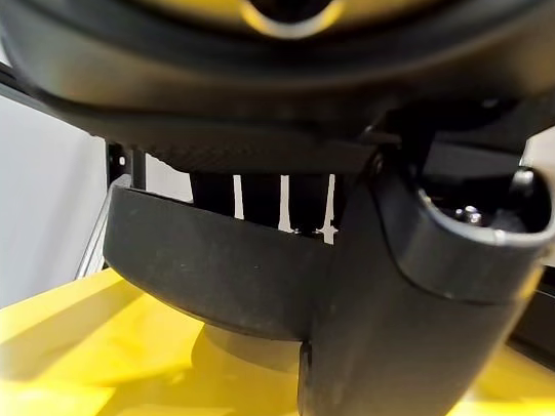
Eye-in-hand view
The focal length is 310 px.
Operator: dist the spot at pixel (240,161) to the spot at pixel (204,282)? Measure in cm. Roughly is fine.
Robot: I'd say 3 centimetres.
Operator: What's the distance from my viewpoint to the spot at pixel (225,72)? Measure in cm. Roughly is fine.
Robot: Depth: 5 centimetres.
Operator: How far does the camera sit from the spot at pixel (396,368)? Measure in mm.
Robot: The depth is 63 millimetres.
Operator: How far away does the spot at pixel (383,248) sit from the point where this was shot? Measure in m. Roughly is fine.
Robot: That's 0.06 metres.
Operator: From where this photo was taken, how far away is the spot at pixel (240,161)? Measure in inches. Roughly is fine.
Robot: Approximately 3 inches.
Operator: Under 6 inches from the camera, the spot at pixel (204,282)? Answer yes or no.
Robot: yes
